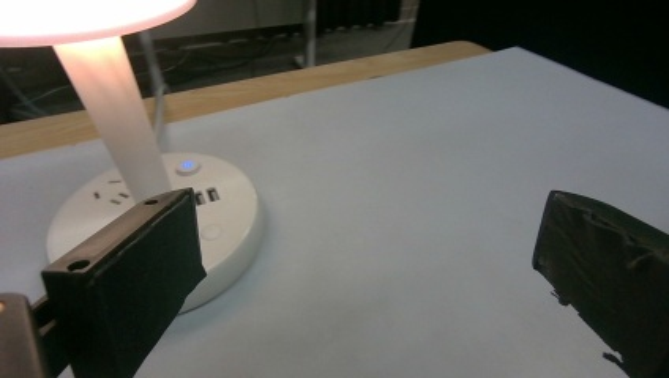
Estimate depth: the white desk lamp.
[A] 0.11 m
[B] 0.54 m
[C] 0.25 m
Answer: A
